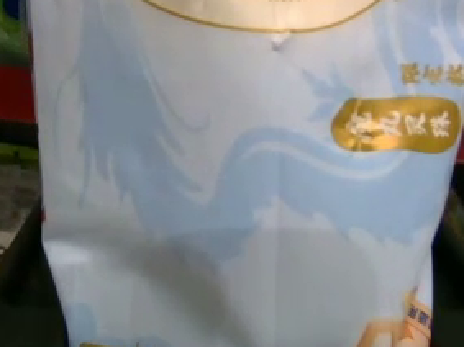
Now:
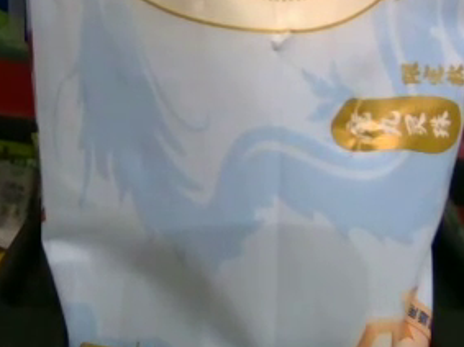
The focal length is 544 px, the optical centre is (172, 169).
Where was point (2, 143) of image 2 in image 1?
[13, 148]
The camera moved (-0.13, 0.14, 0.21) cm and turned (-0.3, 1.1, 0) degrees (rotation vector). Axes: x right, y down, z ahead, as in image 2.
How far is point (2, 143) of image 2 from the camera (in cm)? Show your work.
Same point in image 1: (13, 148)
Lens distortion: small
Without the rotation = (13, 148) rotated by (0.3, -1.1, 0) degrees = (2, 145)
Disparity in y = 145 - 143 = 2 px, too small to triangulate
Estimated depth ≈ 81.3 cm
